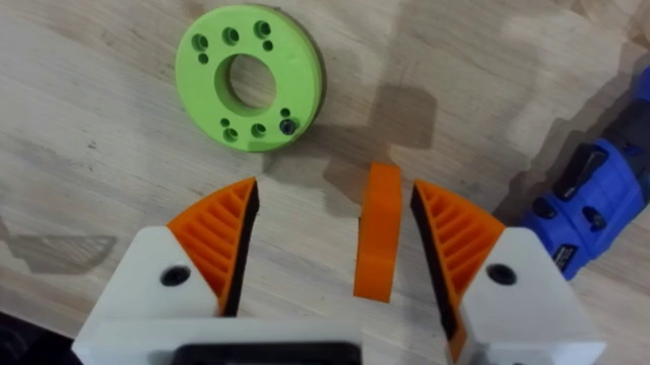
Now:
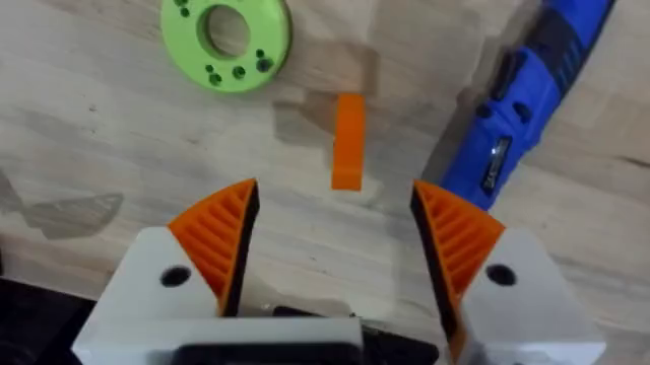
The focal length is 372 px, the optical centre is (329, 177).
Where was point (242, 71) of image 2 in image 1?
[262, 129]
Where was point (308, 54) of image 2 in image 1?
[340, 115]
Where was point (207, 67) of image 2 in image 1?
[223, 120]
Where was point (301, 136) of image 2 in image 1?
[321, 202]
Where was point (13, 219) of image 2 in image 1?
out of view
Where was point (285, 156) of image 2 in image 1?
[301, 221]
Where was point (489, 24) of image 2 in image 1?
[561, 105]
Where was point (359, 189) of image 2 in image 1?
[386, 298]
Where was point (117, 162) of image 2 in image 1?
[113, 204]
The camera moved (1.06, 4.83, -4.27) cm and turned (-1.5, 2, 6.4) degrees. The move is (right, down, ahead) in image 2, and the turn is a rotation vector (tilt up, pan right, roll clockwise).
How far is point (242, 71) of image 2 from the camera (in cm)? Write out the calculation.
In image 1: (262, 129)
Lens distortion: small
With the camera's turn undone = (262, 129) rotated by (1.5, -2, -6.4) degrees = (243, 127)
Disparity in y = 127 - 71 = 56 px
Pixels from centre = 127 - 177 = -50 px
Depth = (focal length * move down - pixels from centre * move ahead) / disparity = (372 * 4.83 - (-50) * (-4.27)) / 56 = (1796.76 - 213.5) / 56 = 1583.26 / 56 = 28.3 cm
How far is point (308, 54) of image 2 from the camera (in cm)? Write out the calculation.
In image 1: (340, 115)
Lens distortion: small
With the camera's turn undone = (340, 115) rotated by (1.5, -2, -6.4) degrees = (320, 105)
Disparity in y = 105 - 54 = 51 px
Pixels from centre = 105 - 177 = -72 px
Depth = (focal length * move down - pixels from centre * move ahead) / disparity = (372 * 4.83 - (-72) * (-4.27)) / 51 = (1796.76 - 307.44) / 51 = 1489.32 / 51 = 29.2 cm
